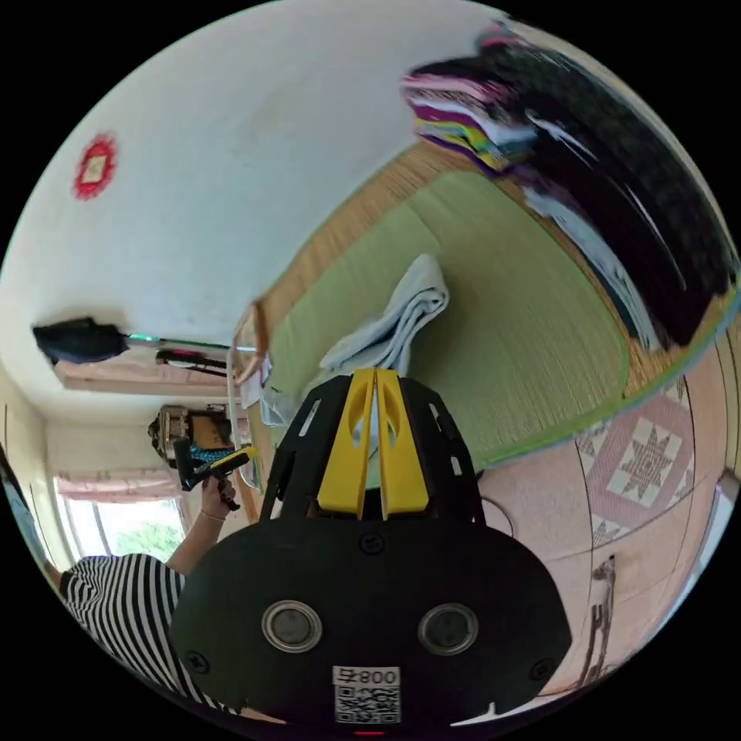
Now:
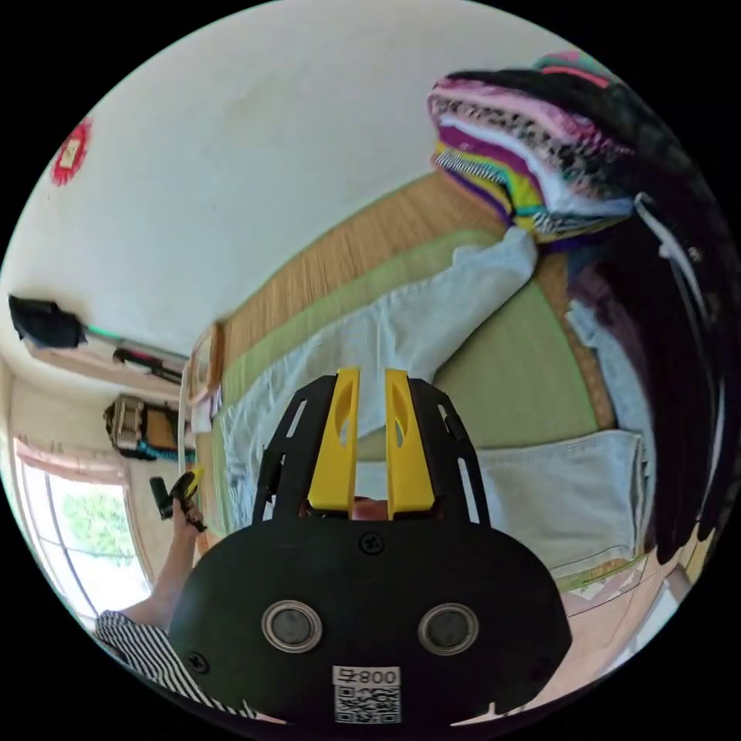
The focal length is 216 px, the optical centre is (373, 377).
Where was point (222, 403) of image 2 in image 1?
[272, 366]
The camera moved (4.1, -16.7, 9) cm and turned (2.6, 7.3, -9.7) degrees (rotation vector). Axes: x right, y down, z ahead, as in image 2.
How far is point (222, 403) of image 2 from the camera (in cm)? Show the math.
In image 1: (272, 366)
Lens distortion: too large to triangulate
Depth ≈ 59.8 cm
